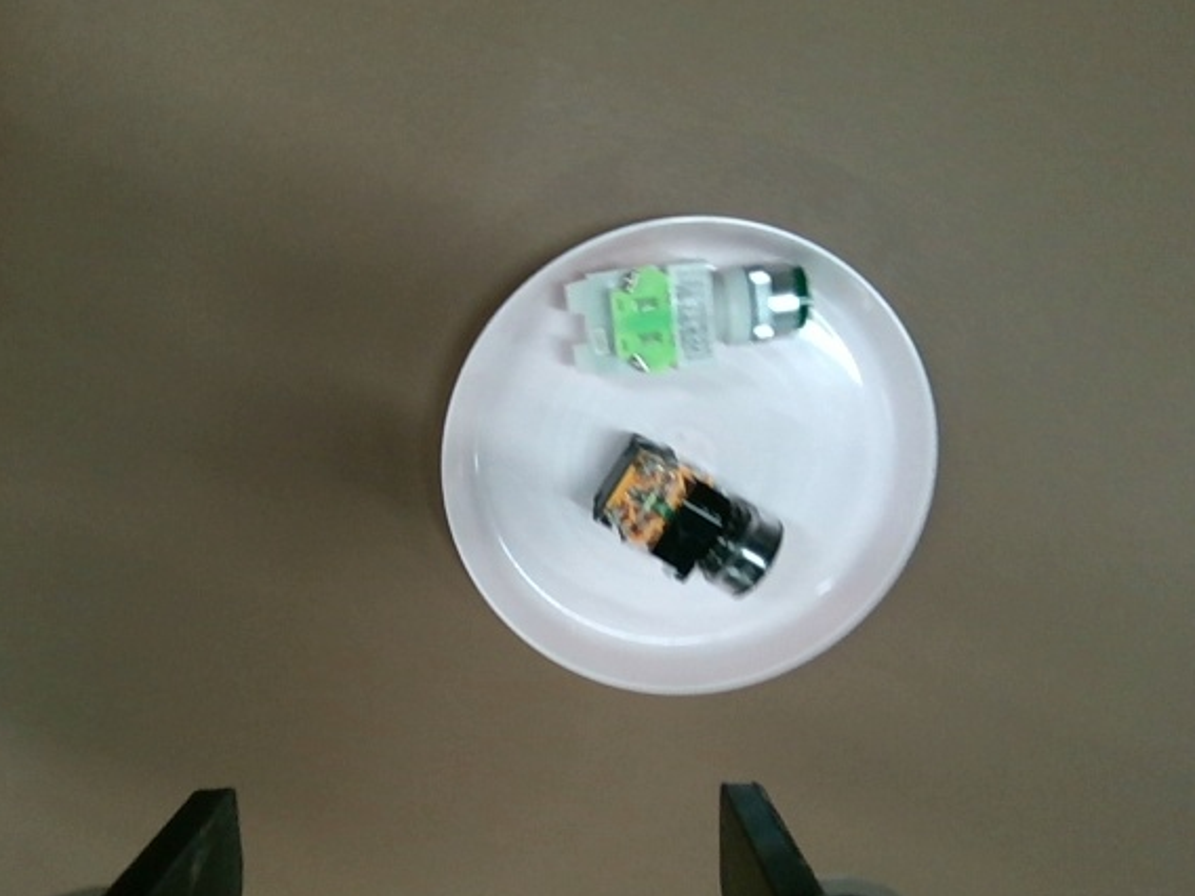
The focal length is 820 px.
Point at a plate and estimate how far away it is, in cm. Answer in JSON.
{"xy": [811, 425], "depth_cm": 31.0}
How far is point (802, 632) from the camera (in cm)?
33.0
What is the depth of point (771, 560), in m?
0.299
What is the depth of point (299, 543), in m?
0.336
